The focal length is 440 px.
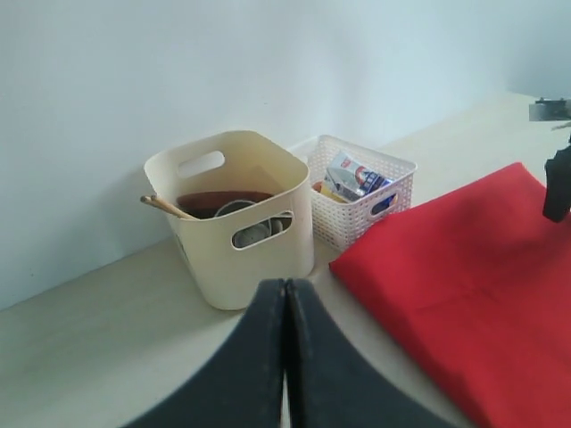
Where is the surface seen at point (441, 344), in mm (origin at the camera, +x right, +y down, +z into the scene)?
(151, 145, 425)

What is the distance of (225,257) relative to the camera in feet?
1.607

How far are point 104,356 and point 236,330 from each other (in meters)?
0.491

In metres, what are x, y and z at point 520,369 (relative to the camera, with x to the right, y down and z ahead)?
(0.215, 0.160, 0.403)

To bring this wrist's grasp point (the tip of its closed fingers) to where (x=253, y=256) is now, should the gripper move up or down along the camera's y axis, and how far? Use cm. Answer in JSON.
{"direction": "down", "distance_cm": 4.0}

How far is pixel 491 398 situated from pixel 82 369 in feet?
1.376

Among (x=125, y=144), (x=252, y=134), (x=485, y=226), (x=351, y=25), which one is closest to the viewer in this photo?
(x=485, y=226)

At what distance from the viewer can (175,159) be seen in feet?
2.157

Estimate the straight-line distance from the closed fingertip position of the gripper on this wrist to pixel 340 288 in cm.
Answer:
44.1

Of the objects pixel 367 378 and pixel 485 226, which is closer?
pixel 367 378

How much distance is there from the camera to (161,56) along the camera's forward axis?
59.4 cm

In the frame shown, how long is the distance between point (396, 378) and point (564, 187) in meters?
0.326

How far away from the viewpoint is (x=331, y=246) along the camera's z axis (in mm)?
621

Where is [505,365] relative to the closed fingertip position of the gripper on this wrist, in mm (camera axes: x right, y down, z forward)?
(201, 125, 286)

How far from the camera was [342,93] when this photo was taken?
784 millimetres

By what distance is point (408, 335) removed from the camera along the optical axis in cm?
44.3

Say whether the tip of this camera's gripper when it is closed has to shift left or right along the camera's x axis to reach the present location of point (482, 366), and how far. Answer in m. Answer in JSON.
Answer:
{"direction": "right", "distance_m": 0.178}

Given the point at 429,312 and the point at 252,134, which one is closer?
the point at 429,312

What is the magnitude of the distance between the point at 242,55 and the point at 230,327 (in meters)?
0.388

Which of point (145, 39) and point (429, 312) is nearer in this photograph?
point (429, 312)

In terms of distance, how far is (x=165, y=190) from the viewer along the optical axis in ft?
2.108

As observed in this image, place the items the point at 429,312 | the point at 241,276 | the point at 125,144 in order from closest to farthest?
the point at 429,312 → the point at 241,276 → the point at 125,144

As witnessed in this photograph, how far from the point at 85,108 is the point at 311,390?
0.582 m

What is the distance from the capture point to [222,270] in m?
0.500

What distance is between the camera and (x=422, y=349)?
425mm

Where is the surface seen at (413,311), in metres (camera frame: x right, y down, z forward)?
(0.135, 0.123, 0.460)

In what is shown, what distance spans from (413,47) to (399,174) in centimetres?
33.5
